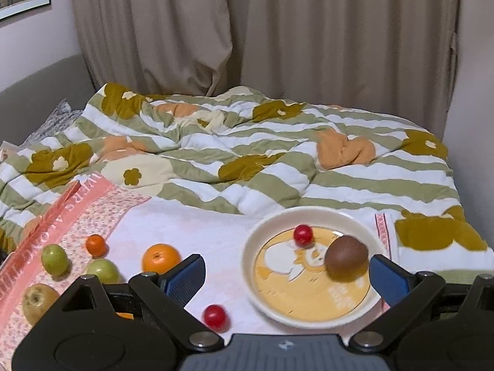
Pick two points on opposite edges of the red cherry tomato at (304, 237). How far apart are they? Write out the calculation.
Actual size: about 3.6 cm
Edge pixels: (304, 224), (304, 248)
Size in pixels = 248 - 224 = 24 px
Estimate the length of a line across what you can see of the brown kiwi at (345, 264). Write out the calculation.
Actual size: about 6.4 cm
Edge pixels: (344, 282), (349, 235)
Size in pixels = sqrt((349 - 344)^2 + (282 - 235)^2) = 47 px
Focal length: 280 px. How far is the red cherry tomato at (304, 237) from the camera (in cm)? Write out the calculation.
Distance = focal length * actual size / size in pixels = 280 * 3.6 / 24 = 42.0 cm
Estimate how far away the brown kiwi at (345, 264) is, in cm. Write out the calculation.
Distance = focal length * actual size / size in pixels = 280 * 6.4 / 47 = 38.1 cm
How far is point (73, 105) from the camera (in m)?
1.279
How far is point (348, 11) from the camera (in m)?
1.094
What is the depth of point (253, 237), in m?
0.392
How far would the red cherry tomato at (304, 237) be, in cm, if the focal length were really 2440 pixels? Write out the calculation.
Distance = focal length * actual size / size in pixels = 2440 * 3.6 / 24 = 366.0 cm
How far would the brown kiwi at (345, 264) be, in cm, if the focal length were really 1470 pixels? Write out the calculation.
Distance = focal length * actual size / size in pixels = 1470 * 6.4 / 47 = 200.2 cm
